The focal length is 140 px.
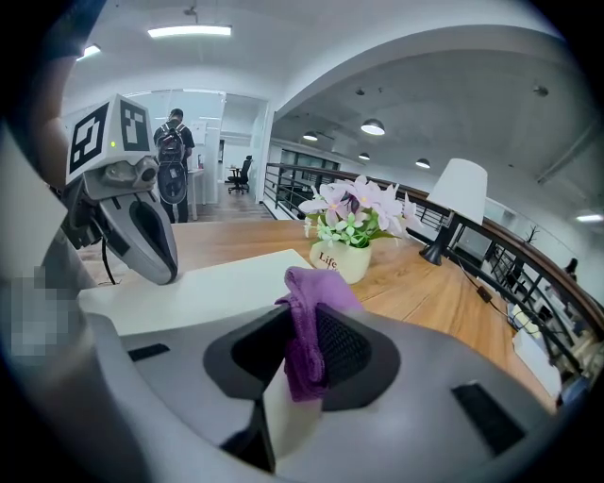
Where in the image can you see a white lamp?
(453, 204)

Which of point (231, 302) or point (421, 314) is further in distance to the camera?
point (421, 314)

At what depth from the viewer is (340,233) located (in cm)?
20.6

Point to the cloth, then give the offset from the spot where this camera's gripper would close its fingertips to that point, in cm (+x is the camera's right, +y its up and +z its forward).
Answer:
(307, 321), offset (0.9, -1.3, -0.5)

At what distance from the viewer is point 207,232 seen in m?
0.35

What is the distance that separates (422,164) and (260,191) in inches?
205.34

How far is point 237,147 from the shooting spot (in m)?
3.93

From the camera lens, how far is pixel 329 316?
8.9 cm

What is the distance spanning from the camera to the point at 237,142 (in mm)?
3847

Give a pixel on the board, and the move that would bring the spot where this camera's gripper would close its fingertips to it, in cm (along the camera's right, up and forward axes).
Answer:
(208,288), offset (-9.8, -0.4, 2.7)

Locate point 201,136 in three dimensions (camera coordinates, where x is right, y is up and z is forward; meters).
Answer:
(-2.071, 2.019, 2.150)

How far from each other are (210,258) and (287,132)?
5.66 meters

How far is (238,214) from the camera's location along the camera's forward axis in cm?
260.9

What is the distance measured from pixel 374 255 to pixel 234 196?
4.08m

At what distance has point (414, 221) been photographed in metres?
0.20

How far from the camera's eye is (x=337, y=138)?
4886mm

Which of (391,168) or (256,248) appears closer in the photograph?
(256,248)

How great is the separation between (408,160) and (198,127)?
622.1 cm

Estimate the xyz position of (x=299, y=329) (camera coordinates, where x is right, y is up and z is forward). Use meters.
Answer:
(-0.004, -0.073, 0.100)

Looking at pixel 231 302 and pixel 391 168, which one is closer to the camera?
pixel 231 302
